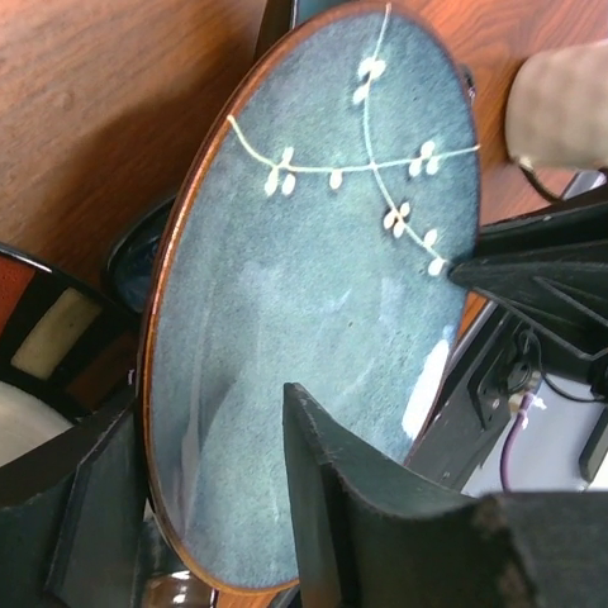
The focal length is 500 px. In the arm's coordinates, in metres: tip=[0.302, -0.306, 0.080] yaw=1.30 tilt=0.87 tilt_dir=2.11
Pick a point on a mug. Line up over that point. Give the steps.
Mug: pixel (575, 104)
Going straight down, the gripper lands at: (212, 385)
Offset right in the image ~ 0.307 m
Offset up in the image ~ 0.111 m
Image right, in the arm's axes = (cos(yaw), sin(yaw)) = (cos(1.30), sin(1.30)) = (0.267, 0.964)
Image up, in the arm's axes = (-sin(yaw), cos(yaw)) = (-0.964, 0.267)
Move = offset right * image right + offset up * image up = 0.307 * (0.267, 0.964) + 0.111 * (-0.964, 0.267) = (-0.025, 0.326) m
New position = tip + move = (0.302, -0.306) + (-0.025, 0.326) = (0.277, 0.020) m
Distance to move = sqrt((-0.025)**2 + 0.326**2) = 0.327 m
Lined up already (within 0.02 m)? 0.327 >= 0.02, so no
